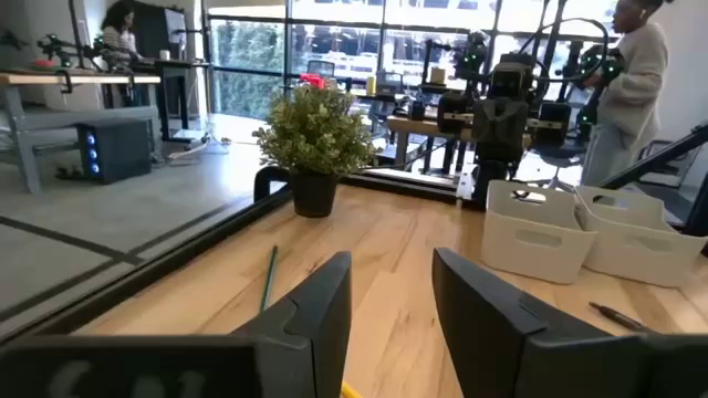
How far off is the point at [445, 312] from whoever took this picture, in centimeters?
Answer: That's 9.3 cm.
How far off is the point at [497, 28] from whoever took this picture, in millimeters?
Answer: Depth: 3492 mm.
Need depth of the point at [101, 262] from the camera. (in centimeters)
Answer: About 210.9 cm from the camera.
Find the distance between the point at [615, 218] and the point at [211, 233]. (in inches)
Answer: 26.8 in or so.
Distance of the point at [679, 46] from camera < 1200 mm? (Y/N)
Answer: N
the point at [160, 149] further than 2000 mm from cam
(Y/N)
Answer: Y
